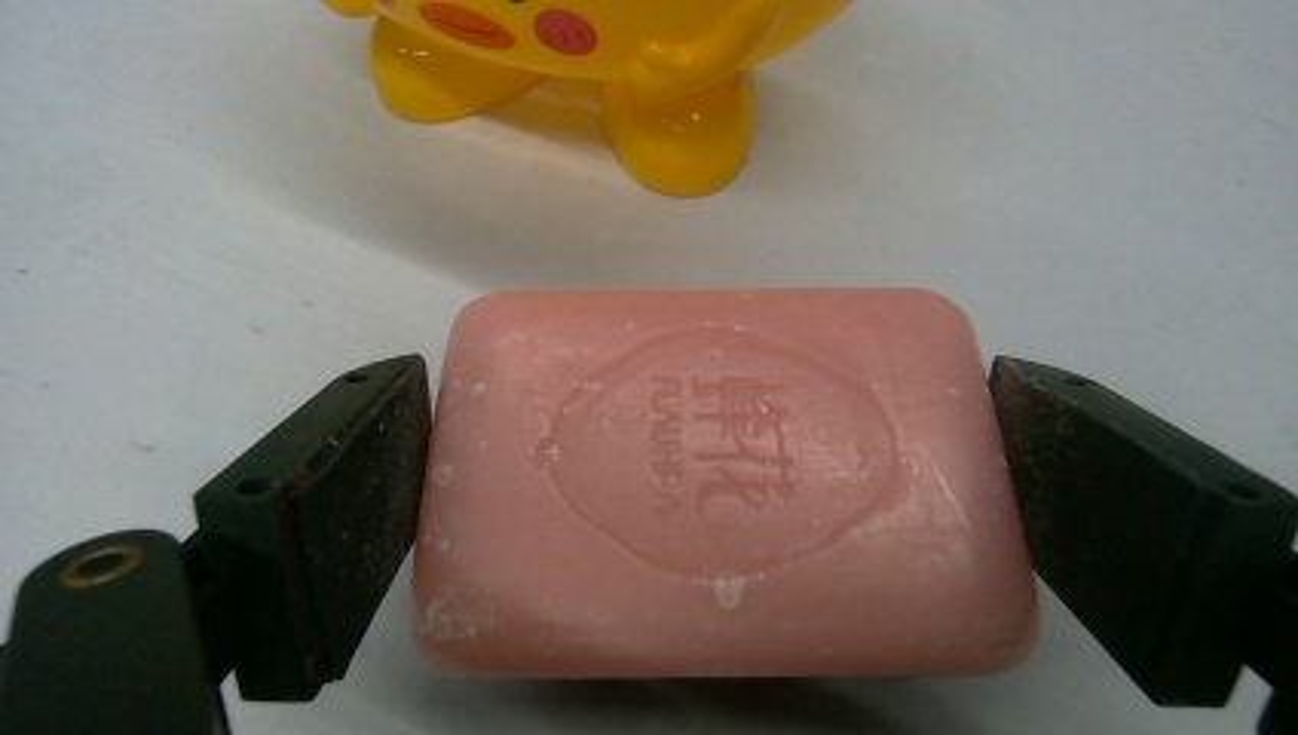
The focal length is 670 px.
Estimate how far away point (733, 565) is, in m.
0.069
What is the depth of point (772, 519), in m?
0.071
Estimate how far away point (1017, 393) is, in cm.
8.3
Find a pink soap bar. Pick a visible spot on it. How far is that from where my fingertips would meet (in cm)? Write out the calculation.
Where the fingertips would meet: pixel (700, 406), depth ≈ 11.2 cm
Pink soap bar: pixel (705, 460), depth ≈ 7.3 cm
Ahead = object depth - fingertip depth = 7.3 - 11.2 = -3.9 cm
Right of the fingertips ≈ -0.2 cm
Down from the fingertips ≈ 0.4 cm
Total distance = √(ahead² + right² + down²) = √((-3.9)² + (-0.2)² + 0.4²) = 3.9 cm
